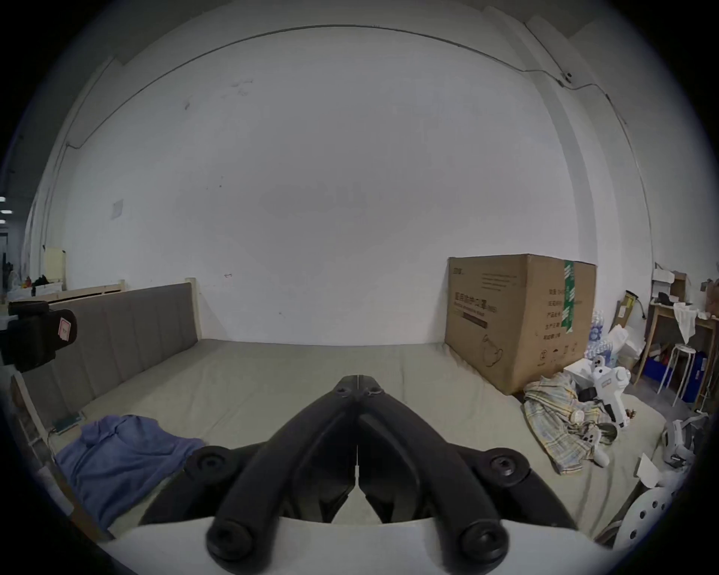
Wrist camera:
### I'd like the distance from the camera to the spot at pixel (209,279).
The spot at pixel (209,279) sits about 1.069 m away.

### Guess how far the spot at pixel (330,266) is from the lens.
Looks like 1.090 m.

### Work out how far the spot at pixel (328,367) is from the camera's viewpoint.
Approximately 0.860 m.

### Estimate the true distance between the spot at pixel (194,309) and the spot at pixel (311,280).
0.768 m

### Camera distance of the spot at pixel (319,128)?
Maybe 0.996 m.

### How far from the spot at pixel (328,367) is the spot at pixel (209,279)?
About 0.885 m apart.

